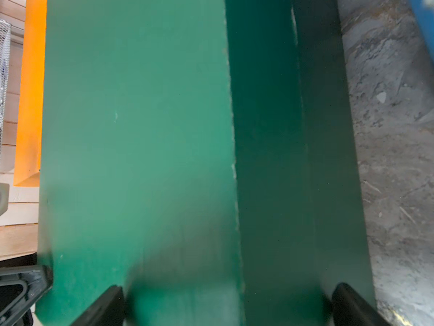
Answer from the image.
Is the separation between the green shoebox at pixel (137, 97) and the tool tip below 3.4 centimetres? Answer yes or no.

no

